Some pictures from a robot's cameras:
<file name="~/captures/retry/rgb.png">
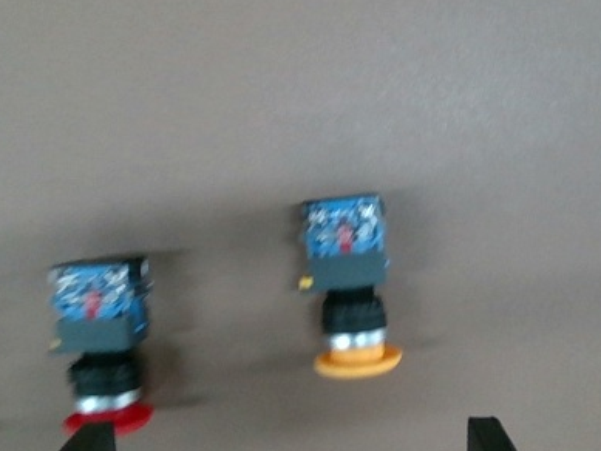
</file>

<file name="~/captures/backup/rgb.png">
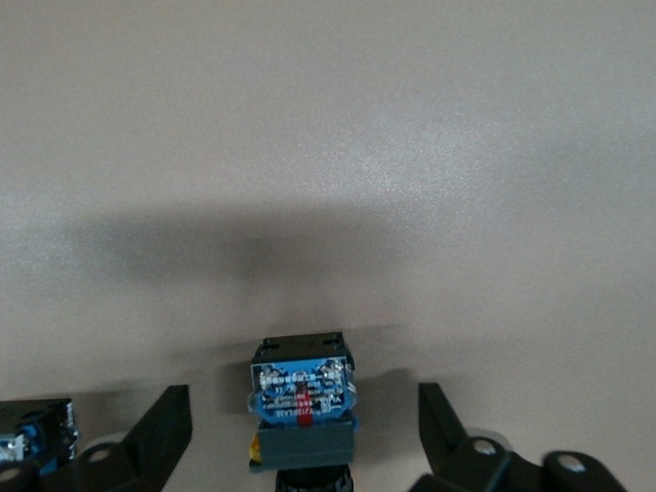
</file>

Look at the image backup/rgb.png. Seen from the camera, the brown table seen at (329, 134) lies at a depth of 15.6 cm.
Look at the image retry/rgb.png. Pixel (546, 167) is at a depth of 27.6 cm.
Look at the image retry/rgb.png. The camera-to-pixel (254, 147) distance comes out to 28.6 cm.
